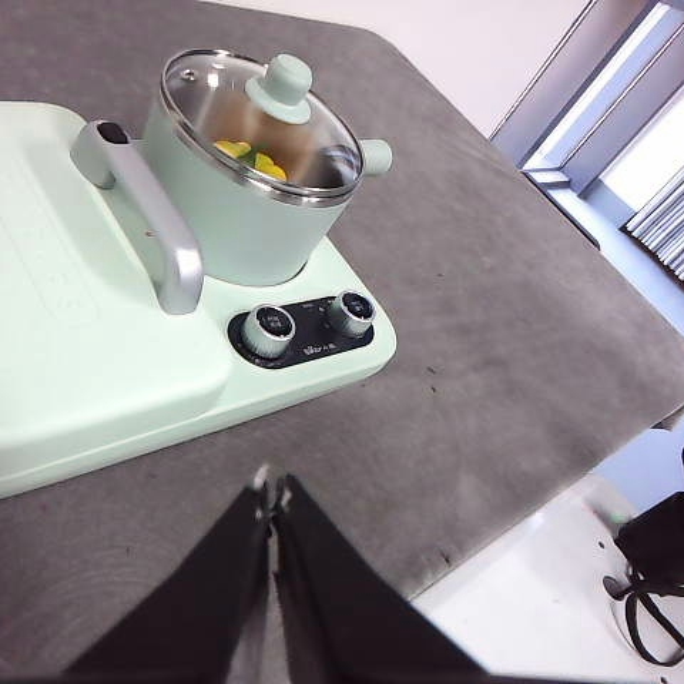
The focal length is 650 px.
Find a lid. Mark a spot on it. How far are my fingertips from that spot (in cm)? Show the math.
Where the fingertips would meet: at (278, 498), depth ≈ 12.3 cm
Lid: at (251, 114), depth ≈ 44.2 cm
Ahead = object depth − fingertip depth = 44.2 − 12.3 = 31.9 cm
Right of the fingertips ≈ -1.6 cm
Down from the fingertips ≈ -18.5 cm
Straight-line distance = √(ahead² + right² + down²) = √(31.9² + (-1.6)² + (-18.5)²) = 36.9 cm
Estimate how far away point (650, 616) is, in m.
0.511
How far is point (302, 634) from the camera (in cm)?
9.3
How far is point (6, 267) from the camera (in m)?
0.347
